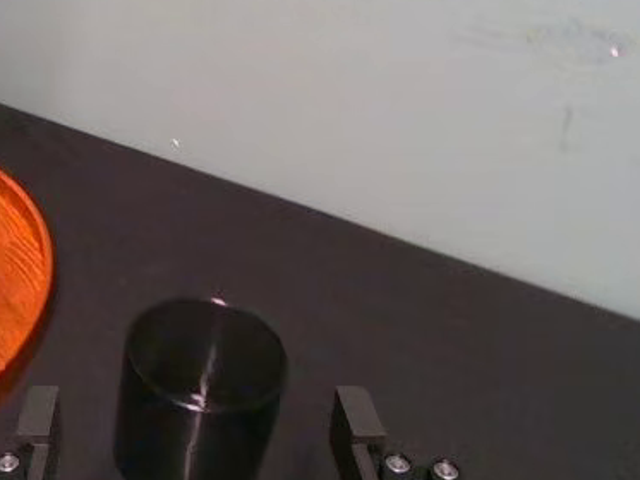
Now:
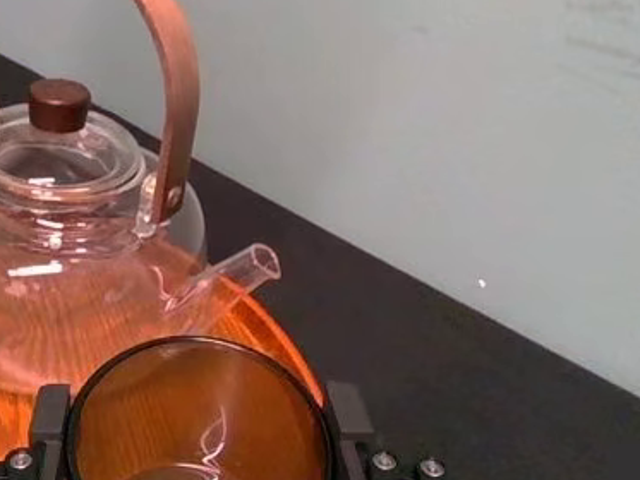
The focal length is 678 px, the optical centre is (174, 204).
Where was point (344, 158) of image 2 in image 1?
[67, 65]
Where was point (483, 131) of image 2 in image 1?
[153, 25]
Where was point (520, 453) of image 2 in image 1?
[188, 235]
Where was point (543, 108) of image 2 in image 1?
[185, 2]
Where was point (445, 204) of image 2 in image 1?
[141, 87]
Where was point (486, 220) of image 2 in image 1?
[168, 93]
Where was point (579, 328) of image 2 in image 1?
[238, 159]
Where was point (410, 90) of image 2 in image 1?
[101, 2]
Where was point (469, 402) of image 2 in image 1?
[157, 213]
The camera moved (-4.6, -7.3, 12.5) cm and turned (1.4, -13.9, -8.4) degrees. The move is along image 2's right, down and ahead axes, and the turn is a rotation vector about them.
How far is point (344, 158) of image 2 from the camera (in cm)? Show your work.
Match in image 1: (67, 65)
Lens distortion: small
With the camera's turn undone = (67, 65) rotated by (-1.4, 13.9, 8.4) degrees = (252, 81)
Disparity in x = 252 - 344 = -92 px
Pixels from centre = 252 - 174 = 78 px
Depth = (focal length × move right - pixels from centre × move ahead) / disparity = (678 × (-4.6) - 78 × 12.5) / (-92) = (-3118.8 - 975) / (-92) = -4093.8 / (-92) = 44.5 cm
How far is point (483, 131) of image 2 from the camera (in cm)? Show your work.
Match in image 1: (153, 25)
Lens distortion: small
With the camera's turn undone = (153, 25) rotated by (-1.4, 13.9, 8.4) degrees = (345, 49)
Disparity in x = 345 - 483 = -138 px
Pixels from centre = 345 - 174 = 171 px
Depth = (focal length × move right - pixels from centre × move ahead) / disparity = (678 × (-4.6) - 171 × 12.5) / (-138) = (-3118.8 - 2137.5) / (-138) = -5256.3 / (-138) = 38.1 cm
